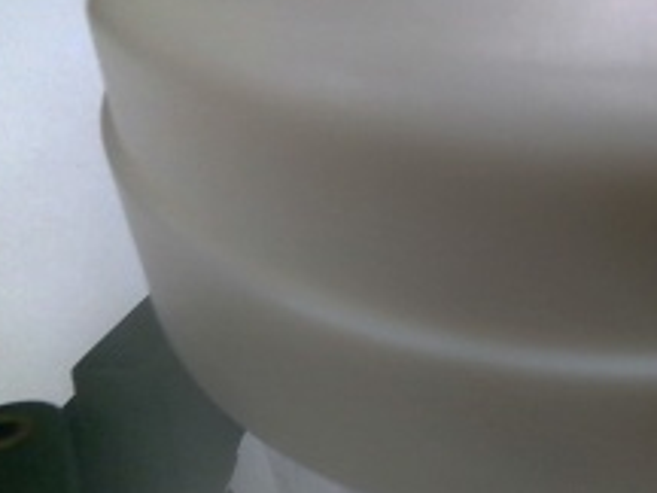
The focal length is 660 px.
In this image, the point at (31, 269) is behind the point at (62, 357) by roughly 2.7 cm.
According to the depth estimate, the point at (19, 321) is 18.8 cm from the camera.
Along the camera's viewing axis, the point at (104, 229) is 21.4 cm out.
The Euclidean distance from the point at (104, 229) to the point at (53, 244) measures 1.4 cm.
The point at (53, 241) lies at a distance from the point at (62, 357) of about 4.9 cm.
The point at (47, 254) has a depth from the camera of 20.8 cm.
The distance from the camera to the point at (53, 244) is 21.1 cm.
